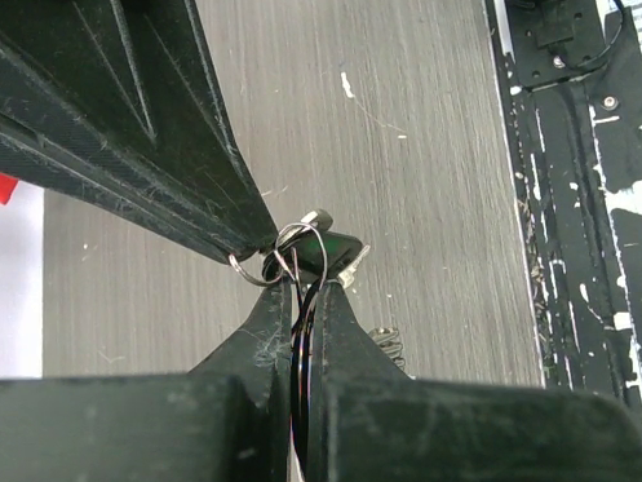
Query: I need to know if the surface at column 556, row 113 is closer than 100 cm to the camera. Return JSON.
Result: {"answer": true}
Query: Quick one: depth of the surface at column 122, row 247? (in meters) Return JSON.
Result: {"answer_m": 0.695}
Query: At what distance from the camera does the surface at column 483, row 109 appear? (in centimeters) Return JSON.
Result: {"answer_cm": 46.9}
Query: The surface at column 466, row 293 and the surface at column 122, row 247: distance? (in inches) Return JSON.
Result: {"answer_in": 18.6}
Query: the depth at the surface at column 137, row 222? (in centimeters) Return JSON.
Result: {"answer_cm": 12.1}
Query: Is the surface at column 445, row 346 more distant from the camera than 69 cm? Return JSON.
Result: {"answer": false}
